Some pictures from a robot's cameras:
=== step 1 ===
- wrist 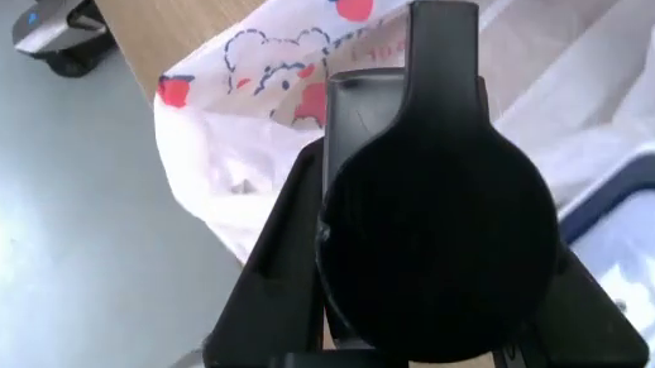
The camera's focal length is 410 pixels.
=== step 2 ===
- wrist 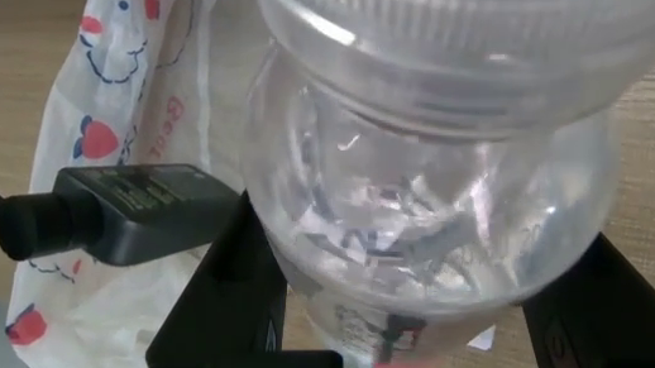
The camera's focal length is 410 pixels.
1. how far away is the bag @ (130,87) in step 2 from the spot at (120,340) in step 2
Just about 0.17 m.
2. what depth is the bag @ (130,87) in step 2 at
Around 0.31 m.
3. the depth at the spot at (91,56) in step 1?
The camera is 1.56 m from the spot at (91,56) in step 1.
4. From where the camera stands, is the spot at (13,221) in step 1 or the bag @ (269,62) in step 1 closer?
The nearer one is the bag @ (269,62) in step 1.
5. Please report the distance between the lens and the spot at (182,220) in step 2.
Approximately 0.26 m.
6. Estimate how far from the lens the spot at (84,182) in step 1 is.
It's 1.43 m away.
